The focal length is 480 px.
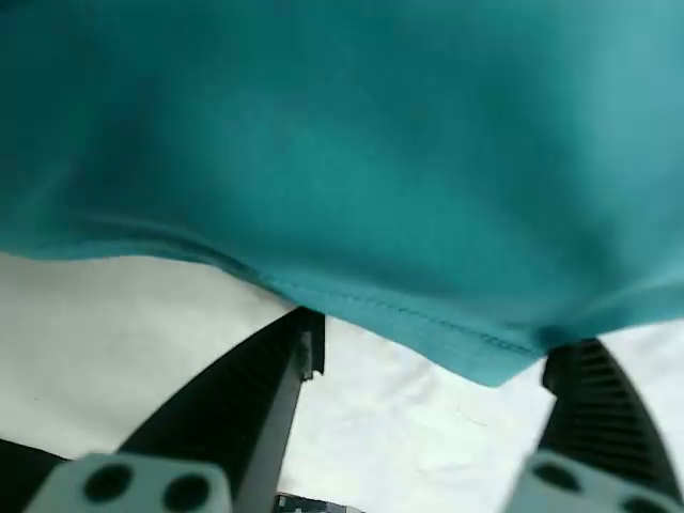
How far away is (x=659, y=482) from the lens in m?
0.08

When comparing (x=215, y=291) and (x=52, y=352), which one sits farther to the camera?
(x=52, y=352)

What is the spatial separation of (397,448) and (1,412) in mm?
164

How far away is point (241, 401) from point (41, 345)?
89mm

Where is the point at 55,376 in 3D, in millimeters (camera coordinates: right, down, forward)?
(-101, 41, 164)

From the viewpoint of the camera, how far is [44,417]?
19.7 cm

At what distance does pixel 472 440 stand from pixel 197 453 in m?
0.10

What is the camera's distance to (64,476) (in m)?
0.07

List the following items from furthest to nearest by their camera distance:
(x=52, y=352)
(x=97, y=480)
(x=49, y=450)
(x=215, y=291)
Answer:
(x=49, y=450) > (x=52, y=352) > (x=215, y=291) > (x=97, y=480)

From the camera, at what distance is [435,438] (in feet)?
0.52

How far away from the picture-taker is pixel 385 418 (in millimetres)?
152

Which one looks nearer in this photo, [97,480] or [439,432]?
[97,480]

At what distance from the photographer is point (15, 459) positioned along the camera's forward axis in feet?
0.76

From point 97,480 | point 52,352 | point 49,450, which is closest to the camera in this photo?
point 97,480

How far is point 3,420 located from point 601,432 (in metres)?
0.23

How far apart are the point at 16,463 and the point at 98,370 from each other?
12.9 cm

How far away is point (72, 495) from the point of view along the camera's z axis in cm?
6.9

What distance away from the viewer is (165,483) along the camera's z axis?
0.235 ft

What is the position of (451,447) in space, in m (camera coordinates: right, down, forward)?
(0.033, 0.064, 0.162)

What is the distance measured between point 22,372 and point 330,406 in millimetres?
107

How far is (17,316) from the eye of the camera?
0.444 feet

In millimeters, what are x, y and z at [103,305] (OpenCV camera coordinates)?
(-64, 12, 124)

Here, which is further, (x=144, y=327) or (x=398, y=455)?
(x=398, y=455)
